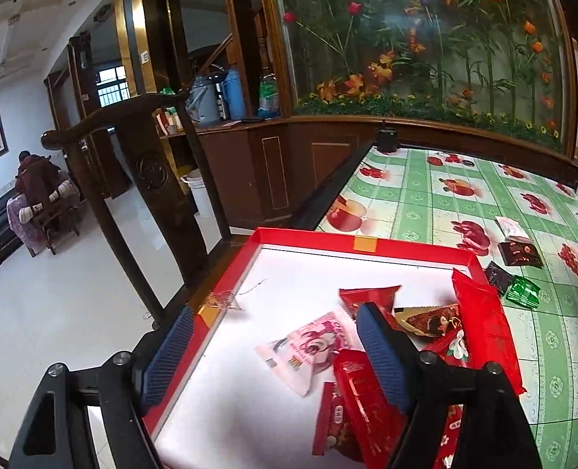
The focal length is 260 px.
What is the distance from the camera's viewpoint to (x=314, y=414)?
5.59 inches

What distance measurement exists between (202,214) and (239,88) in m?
1.101

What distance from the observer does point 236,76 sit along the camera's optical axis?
4.504 ft

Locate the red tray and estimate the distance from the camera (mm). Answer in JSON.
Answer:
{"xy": [245, 255], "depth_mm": 268}

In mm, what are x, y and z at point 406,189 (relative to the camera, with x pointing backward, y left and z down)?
(-438, -222, -85)

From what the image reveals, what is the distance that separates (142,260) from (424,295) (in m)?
1.904

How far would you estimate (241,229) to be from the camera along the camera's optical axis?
5.970ft

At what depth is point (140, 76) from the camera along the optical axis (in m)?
1.545

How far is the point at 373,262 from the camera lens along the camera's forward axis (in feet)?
0.882

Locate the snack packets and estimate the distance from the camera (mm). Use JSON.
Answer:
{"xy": [311, 345], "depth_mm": 164}

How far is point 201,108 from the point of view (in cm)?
146.6

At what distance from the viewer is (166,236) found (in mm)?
570

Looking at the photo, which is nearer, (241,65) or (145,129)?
(145,129)

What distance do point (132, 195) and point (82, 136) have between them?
310.0 centimetres

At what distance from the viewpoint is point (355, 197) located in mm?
421

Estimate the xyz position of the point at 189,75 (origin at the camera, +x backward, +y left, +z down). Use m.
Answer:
(-1.750, 0.824, -1.371)

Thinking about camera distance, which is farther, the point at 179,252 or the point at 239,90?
the point at 239,90

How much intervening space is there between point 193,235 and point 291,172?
1.061 metres
